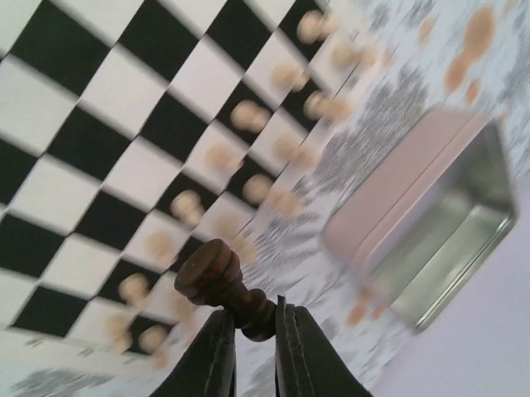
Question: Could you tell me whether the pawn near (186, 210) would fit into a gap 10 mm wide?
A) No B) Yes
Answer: A

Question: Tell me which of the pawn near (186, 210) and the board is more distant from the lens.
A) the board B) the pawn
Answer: B

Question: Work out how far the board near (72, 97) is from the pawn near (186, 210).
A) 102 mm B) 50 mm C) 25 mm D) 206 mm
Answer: A

